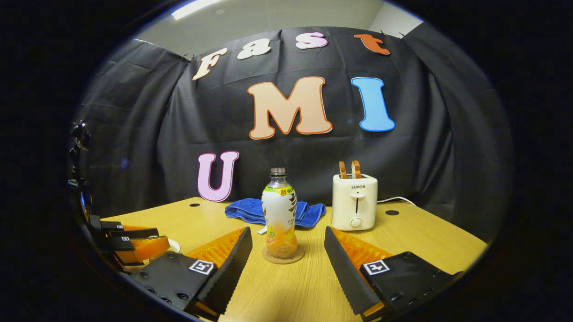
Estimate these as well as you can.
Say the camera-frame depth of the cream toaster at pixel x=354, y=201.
The cream toaster at pixel x=354, y=201 sits about 33.9 cm away.
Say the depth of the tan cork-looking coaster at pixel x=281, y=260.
The tan cork-looking coaster at pixel x=281, y=260 sits about 24.8 cm away.
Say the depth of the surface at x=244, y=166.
The surface at x=244, y=166 sits about 71.6 cm away.
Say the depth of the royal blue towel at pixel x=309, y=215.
The royal blue towel at pixel x=309, y=215 sits about 48.9 cm away.
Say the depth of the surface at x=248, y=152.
The surface at x=248, y=152 sits about 70.2 cm away.
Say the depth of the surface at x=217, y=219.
The surface at x=217, y=219 sits about 48.2 cm away.
